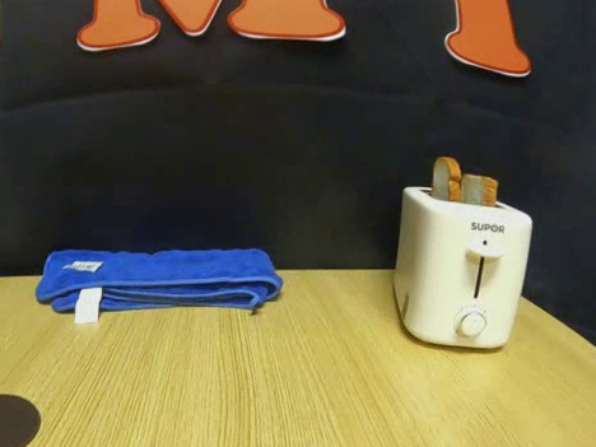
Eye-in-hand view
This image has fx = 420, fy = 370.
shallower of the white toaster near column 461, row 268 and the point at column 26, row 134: The white toaster near column 461, row 268
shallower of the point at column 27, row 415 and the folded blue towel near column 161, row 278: The point at column 27, row 415
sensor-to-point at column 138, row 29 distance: 0.495 m
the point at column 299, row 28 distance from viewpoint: 0.521 m
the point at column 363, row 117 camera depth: 0.573 m
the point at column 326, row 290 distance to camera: 0.569 m
